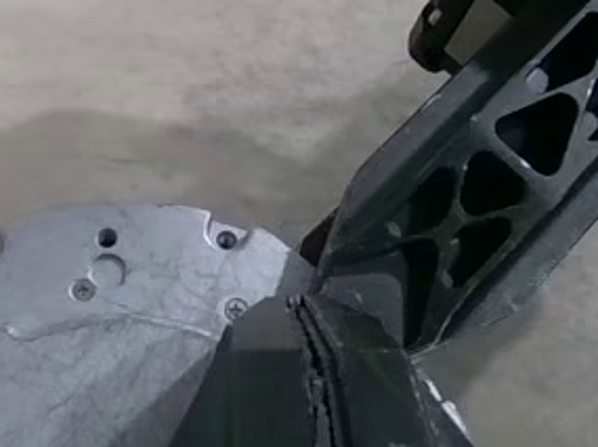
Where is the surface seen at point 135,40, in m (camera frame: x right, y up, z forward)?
(-0.047, 0.052, 0.236)

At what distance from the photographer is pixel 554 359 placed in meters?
0.18

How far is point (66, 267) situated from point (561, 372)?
109 millimetres

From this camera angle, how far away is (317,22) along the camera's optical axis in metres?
0.26

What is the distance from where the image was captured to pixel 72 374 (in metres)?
0.10

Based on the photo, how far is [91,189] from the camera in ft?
0.62

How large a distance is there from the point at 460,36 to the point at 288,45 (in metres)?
0.11

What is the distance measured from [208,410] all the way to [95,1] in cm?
20.2

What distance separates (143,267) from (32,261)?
0.052ft

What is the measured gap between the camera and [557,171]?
0.376ft

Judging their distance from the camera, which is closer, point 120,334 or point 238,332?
point 238,332

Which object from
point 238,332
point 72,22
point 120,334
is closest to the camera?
point 238,332

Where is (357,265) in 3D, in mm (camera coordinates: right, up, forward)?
(8, -6, 115)

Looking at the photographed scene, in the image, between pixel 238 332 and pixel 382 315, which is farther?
pixel 382 315

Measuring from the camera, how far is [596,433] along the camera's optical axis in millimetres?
166

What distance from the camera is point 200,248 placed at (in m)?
0.12

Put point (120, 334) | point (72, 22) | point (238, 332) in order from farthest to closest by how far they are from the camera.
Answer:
point (72, 22) → point (120, 334) → point (238, 332)

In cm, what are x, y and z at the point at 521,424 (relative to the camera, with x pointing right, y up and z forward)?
(4.3, -3.9, 16.4)

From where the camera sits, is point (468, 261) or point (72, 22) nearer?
point (468, 261)

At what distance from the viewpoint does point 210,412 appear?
0.236 ft

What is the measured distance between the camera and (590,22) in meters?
0.12
